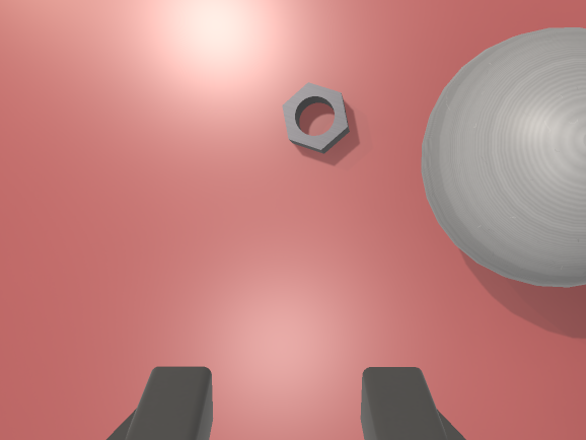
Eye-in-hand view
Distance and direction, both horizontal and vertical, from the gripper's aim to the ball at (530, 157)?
right: 2.1 in; up: 1.2 in

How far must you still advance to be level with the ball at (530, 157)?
~1.7 in

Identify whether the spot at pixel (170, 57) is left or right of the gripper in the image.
left

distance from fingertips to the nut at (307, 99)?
~4.6 in

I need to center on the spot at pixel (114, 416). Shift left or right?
left

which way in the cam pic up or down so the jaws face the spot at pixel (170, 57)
up

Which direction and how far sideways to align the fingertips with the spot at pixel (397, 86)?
right: 1.4 in

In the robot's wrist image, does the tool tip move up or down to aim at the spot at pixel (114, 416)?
down

